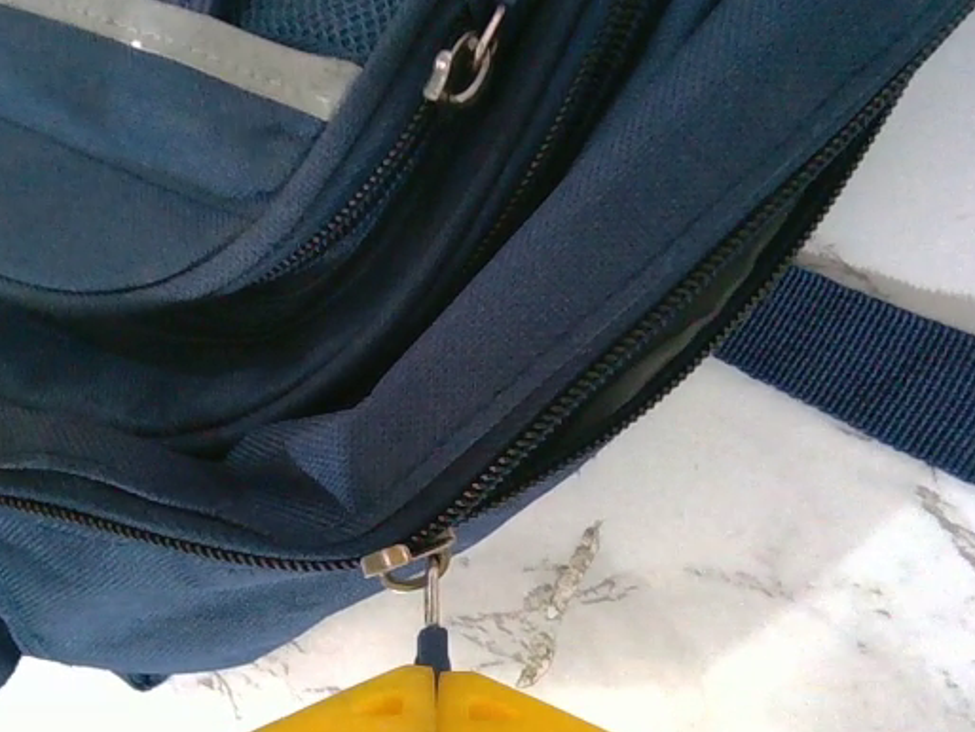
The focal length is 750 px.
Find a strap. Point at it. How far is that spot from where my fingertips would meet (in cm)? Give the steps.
Where the fingertips would meet: pixel (437, 711), depth ≈ 9.3 cm
Strap: pixel (907, 382), depth ≈ 12.9 cm
Forward = object depth - fingertip depth = 12.9 - 9.3 = 3.6 cm
Right of the fingertips ≈ 8.2 cm
Down from the fingertips ≈ -4.3 cm
Straight-line distance = sqrt(forward^2 + right^2 + down^2) = sqrt(3.6^2 + 8.2^2 + (-4.3)^2) = 9.9 cm
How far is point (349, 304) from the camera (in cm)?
12.5
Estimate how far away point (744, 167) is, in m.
0.091
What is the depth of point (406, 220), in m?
0.122
